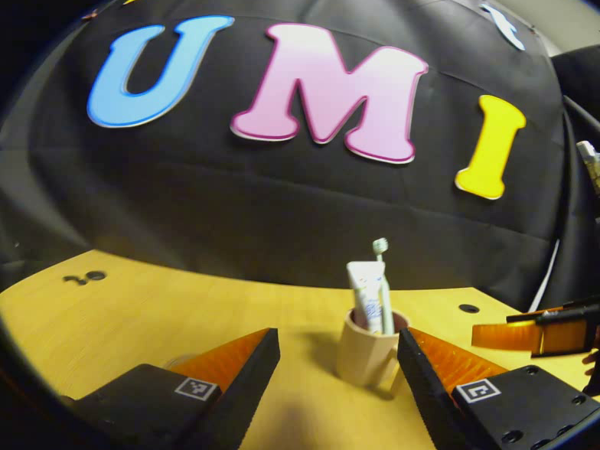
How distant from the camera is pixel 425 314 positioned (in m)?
0.43

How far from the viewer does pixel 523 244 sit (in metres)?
0.52

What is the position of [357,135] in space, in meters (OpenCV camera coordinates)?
(0.104, -0.195, 0.433)

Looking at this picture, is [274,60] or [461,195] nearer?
[274,60]

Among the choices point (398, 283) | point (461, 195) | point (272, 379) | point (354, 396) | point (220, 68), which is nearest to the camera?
point (354, 396)

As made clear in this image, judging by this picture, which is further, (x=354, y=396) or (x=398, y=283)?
(x=398, y=283)

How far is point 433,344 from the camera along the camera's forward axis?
10.8 cm

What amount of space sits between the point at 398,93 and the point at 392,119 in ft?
0.23

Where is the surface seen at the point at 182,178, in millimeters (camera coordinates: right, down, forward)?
(-233, -99, 433)

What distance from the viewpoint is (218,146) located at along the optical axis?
0.41 meters

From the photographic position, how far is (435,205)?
48.7 centimetres

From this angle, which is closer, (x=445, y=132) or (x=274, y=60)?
(x=274, y=60)

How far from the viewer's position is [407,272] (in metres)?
0.54

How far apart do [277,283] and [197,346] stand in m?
0.28

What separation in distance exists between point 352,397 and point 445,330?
0.26 meters

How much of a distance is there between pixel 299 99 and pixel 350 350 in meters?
0.46

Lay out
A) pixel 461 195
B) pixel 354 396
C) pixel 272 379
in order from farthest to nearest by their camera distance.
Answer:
pixel 461 195 → pixel 272 379 → pixel 354 396

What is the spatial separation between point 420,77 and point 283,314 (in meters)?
0.62

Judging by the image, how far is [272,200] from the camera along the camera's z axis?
0.47 metres

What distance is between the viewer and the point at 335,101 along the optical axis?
0.41 metres

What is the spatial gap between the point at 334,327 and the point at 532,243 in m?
0.70

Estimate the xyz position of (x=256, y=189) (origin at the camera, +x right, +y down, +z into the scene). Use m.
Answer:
(-0.083, -0.076, 0.456)

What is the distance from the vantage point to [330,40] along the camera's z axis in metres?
0.37
